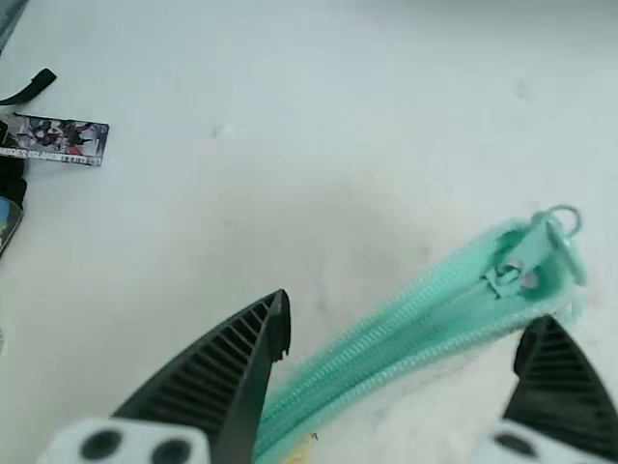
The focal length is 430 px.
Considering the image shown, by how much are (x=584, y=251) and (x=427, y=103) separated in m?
0.17

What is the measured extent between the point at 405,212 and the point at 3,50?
1.916ft

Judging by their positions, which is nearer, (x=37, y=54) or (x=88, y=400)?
(x=88, y=400)

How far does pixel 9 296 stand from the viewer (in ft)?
1.40

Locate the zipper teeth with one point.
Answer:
(406, 324)

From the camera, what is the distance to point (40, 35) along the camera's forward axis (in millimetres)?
564

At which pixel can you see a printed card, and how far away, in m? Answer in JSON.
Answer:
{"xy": [53, 140], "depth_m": 0.463}

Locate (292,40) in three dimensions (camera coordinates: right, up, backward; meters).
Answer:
(-0.028, 0.196, -0.445)

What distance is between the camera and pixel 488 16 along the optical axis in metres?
0.39

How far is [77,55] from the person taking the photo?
0.53 metres

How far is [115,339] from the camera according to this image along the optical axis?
0.38 meters

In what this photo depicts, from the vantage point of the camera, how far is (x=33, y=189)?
471 mm

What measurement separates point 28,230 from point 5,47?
0.981 feet

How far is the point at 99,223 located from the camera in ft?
1.42

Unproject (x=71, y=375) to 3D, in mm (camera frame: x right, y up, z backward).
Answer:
(-215, -125, -380)

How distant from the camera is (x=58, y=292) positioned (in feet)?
1.36

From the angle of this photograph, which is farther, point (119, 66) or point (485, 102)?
point (119, 66)

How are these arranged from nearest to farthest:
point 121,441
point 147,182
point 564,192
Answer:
point 121,441, point 564,192, point 147,182

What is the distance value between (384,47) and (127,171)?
0.925ft
